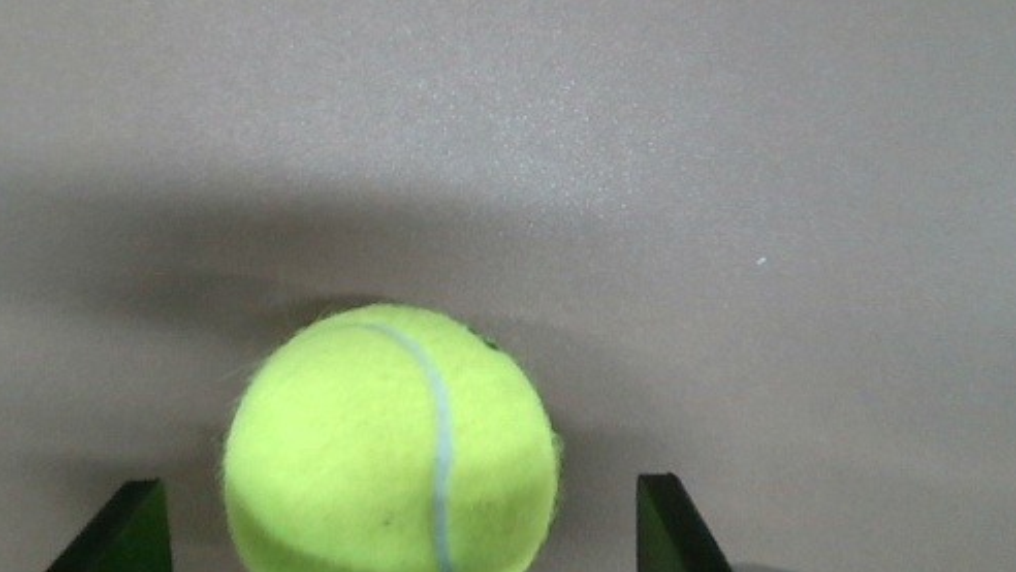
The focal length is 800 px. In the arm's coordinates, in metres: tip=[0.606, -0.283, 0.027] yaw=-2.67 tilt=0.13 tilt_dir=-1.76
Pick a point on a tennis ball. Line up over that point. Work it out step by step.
Tennis ball: at (395, 449)
Spot straight below the gripper: (404, 506)
Gap right in the image ≈ -0.002 m
Gap up in the image ≈ 0.018 m
Image right, in the arm's axes = (cos(yaw), sin(yaw)) = (cos(-2.67), sin(-2.67)) = (-0.891, -0.454)
Image up, in the arm's axes = (-sin(yaw), cos(yaw)) = (0.454, -0.891)
Move = gap right × image right + gap up × image up = -0.002 × (-0.891, -0.454) + 0.018 × (0.454, -0.891) = (0.010, -0.015) m
Target = tip + move = (0.606, -0.283) + (0.010, -0.015) = (0.616, -0.298) m
Length of the move = √(0.010² + (-0.015)²) = 0.018 m
Already lined up (within 0.02 m)? 0.018 < 0.02, so yes
